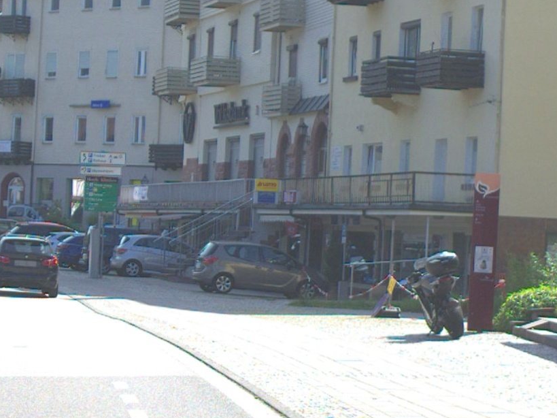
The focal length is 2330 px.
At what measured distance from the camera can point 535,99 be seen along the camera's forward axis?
213ft

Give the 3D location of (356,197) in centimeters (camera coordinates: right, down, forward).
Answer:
(238, -36, 7168)

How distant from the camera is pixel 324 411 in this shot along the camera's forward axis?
20.2 m

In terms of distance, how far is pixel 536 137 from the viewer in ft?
213

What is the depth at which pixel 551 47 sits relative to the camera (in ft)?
213

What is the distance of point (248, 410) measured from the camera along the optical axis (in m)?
20.0

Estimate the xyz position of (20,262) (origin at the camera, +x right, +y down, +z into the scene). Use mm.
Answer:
(-6482, 1322, 58339)

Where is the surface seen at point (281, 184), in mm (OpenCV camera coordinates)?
(104, -825, 77786)

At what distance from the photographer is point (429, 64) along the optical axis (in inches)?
2824

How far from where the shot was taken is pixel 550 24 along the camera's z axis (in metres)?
64.9

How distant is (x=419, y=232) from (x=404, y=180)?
7.15 m

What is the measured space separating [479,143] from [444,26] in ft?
19.0

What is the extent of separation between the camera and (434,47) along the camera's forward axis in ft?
240

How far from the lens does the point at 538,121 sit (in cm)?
6489
